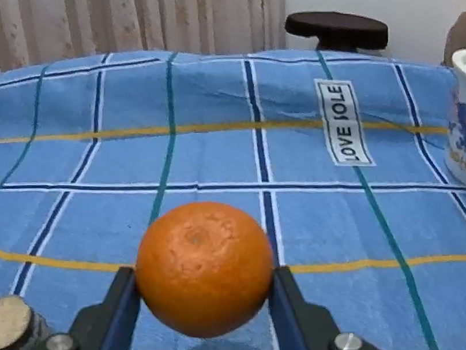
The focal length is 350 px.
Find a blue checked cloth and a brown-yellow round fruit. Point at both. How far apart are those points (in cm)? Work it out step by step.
Blue checked cloth: at (33, 176), depth ≈ 29.5 cm
Brown-yellow round fruit: at (203, 265), depth ≈ 10.1 cm
Difference across the image ≈ 15.6 cm
Depth difference = 29.5 − 10.1 = 19.4 cm
Straight-line distance = √(difference across the image² + depth difference²) = √(15.6² + 19.4²) = 24.9 cm
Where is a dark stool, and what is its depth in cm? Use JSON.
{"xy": [338, 30], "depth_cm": 169.9}
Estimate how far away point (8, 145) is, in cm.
34.5
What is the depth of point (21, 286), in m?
0.192
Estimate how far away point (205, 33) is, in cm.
177.1
